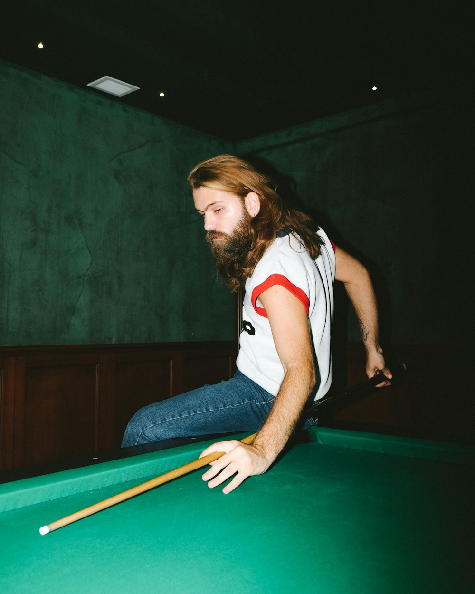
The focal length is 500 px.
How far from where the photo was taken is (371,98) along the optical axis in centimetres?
402

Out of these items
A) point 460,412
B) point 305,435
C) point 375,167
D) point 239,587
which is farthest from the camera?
point 375,167

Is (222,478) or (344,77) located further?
(344,77)

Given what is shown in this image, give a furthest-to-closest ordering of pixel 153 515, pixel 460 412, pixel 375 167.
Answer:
pixel 375 167 → pixel 460 412 → pixel 153 515

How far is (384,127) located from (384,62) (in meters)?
0.64

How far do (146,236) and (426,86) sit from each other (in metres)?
2.52

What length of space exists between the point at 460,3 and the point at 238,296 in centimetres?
295

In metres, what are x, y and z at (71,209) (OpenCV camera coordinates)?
(-1.25, -0.66, 3.75)

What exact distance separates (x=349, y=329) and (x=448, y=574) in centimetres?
347

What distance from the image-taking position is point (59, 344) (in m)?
3.64

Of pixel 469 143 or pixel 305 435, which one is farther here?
pixel 469 143

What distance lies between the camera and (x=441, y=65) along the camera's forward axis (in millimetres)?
3520

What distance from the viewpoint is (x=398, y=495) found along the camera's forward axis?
1.17m

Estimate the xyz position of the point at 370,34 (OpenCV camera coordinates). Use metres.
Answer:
(0.88, -1.74, 3.30)

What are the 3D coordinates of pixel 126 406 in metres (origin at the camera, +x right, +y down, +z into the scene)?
(-0.86, 0.84, 3.83)

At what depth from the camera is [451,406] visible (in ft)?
11.4

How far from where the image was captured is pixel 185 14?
3123 millimetres

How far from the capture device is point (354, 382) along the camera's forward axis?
12.8 feet

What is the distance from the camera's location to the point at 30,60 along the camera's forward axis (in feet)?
11.2

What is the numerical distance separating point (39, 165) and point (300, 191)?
221cm

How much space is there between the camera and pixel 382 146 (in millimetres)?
4074

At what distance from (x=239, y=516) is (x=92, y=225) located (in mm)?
3236

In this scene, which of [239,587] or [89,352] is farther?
[89,352]
